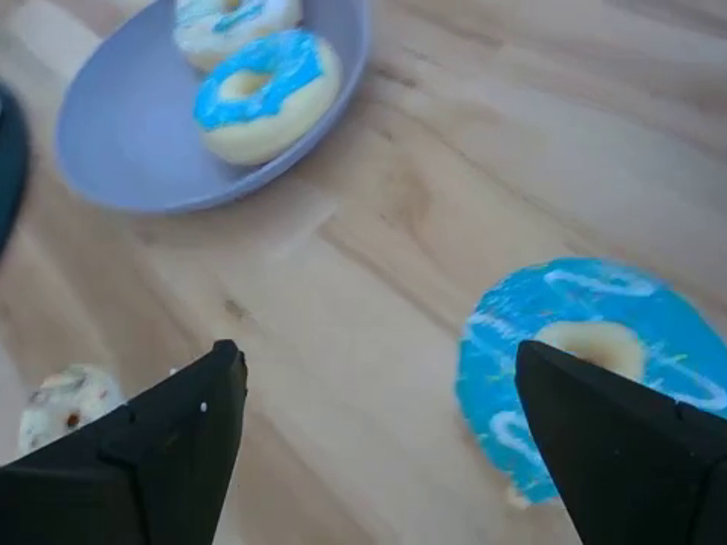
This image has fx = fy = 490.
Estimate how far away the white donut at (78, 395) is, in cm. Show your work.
Physical span ~ 4.3 cm
Edges: (19, 425), (111, 378)
Apparent span = sqrt((111 - 19)**2 + (425 - 378)**2) = 103 px
Depth = focal length * physical span / apparent span = 490 * 4.3 / 103 = 20.5 cm
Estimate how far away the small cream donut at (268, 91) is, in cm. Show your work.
Physical span ~ 7.9 cm
Edges: (206, 145), (329, 44)
Apparent span = sqrt((329 - 206)**2 + (145 - 44)**2) = 159 px
Depth = focal length * physical span / apparent span = 490 * 7.9 / 159 = 24.3 cm
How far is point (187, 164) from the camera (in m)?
0.280
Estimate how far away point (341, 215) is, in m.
0.241
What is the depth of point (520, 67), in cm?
25.5
